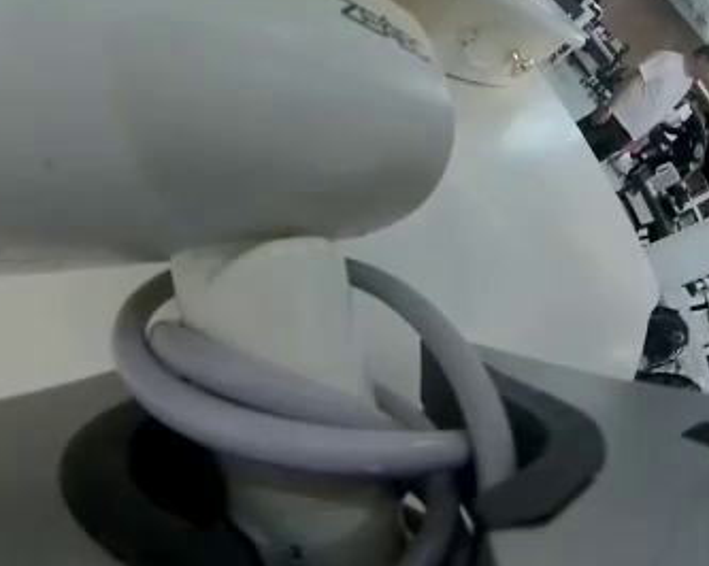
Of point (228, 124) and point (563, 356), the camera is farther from point (563, 356).
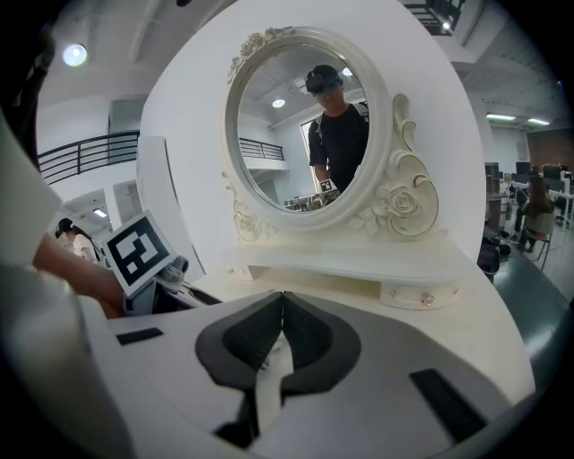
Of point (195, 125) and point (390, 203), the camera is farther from point (195, 125).
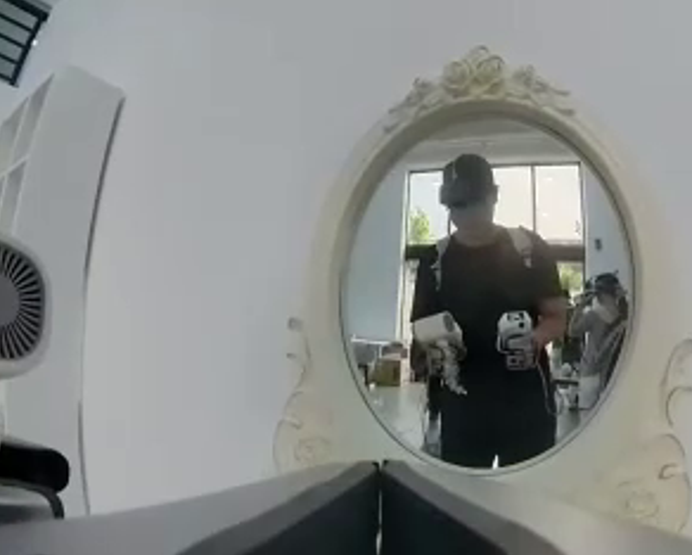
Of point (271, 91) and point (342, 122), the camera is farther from point (271, 91).
